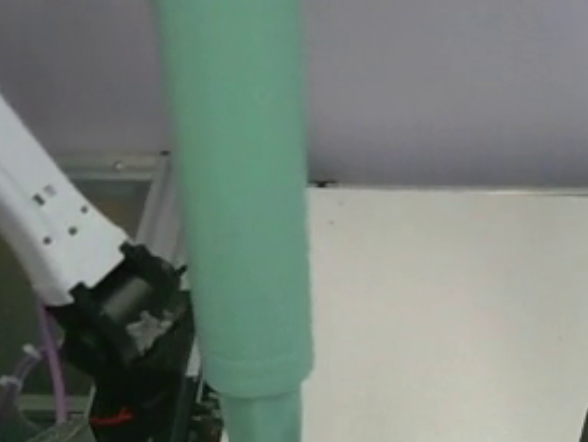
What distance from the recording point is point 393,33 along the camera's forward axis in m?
0.782

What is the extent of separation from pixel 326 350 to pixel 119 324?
0.197 meters

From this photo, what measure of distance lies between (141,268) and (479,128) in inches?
15.37

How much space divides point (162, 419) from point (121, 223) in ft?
0.809

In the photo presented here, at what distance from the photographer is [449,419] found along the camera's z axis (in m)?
0.659

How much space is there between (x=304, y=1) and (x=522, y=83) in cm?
21.5

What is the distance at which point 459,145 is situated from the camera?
859mm

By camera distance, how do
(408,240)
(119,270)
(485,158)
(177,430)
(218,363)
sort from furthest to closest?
(485,158)
(408,240)
(177,430)
(119,270)
(218,363)

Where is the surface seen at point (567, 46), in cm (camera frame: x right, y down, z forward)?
(24.7, -15.7, 76.6)

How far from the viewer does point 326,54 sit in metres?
0.808

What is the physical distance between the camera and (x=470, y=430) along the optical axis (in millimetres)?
650

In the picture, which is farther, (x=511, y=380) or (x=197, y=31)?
(x=511, y=380)

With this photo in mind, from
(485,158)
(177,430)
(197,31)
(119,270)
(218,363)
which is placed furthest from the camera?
(485,158)

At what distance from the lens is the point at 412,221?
81.9 cm

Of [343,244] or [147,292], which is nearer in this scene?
[147,292]

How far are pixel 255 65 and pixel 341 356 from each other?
1.791ft

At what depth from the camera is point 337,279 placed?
30.59 inches

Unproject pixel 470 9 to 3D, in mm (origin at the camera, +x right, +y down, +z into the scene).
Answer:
(155, -183, 754)

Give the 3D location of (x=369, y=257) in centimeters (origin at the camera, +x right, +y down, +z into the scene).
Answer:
(7.1, 3.5, 79.1)

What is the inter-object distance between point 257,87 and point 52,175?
0.422m

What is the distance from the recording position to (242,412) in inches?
9.10

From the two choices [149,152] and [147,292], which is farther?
[149,152]

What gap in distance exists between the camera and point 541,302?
0.733 metres
